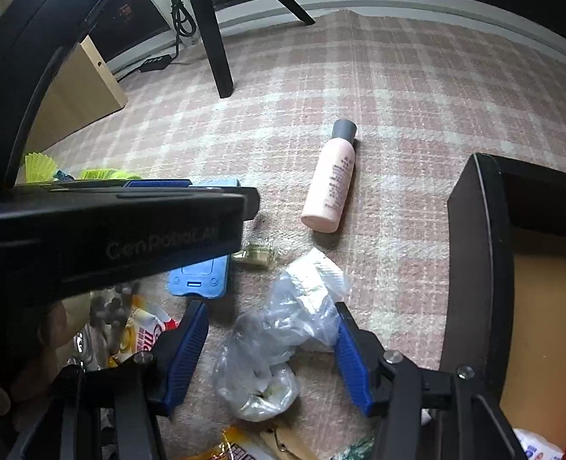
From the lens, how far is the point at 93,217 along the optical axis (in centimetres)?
4.4

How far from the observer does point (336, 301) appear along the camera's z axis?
0.375 feet

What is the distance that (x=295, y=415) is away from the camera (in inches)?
4.46

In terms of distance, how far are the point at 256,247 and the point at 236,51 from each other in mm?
239

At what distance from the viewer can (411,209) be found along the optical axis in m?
0.138

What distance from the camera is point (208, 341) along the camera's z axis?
0.462ft

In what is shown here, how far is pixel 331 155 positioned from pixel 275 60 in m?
0.151

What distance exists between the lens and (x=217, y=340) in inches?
5.49

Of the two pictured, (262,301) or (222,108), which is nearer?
(262,301)

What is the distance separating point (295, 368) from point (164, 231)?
0.336 feet

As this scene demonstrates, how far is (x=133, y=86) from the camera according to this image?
0.298 metres

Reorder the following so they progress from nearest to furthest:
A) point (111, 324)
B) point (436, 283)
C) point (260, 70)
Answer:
1. point (436, 283)
2. point (111, 324)
3. point (260, 70)

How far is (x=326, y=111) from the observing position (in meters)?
0.180

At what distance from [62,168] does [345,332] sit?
0.423 metres

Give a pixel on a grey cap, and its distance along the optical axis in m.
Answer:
(345, 130), 0.151 m

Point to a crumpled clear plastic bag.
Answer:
(267,355)

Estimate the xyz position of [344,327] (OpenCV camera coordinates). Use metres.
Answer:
(0.025, 0.039, 0.099)

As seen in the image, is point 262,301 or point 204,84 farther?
point 204,84

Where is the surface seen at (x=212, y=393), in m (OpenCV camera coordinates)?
(-0.039, 0.095, 0.128)

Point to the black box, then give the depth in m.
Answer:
(476, 261), 0.089 m
